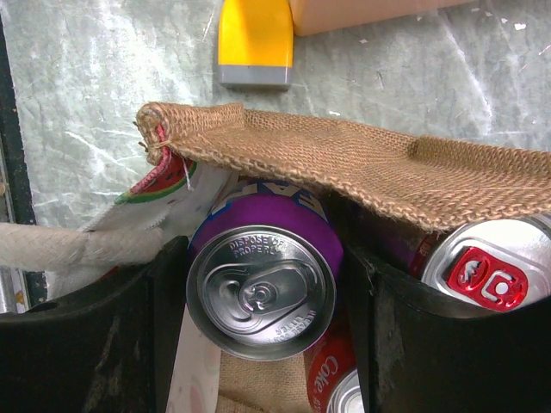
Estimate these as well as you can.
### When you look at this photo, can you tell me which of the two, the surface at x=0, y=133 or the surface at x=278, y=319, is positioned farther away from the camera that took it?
surface at x=0, y=133

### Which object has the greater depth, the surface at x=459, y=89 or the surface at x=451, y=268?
surface at x=459, y=89

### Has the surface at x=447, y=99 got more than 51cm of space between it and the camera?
no

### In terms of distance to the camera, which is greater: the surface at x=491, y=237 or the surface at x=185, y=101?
surface at x=185, y=101

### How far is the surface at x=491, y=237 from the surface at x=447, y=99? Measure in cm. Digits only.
15.2

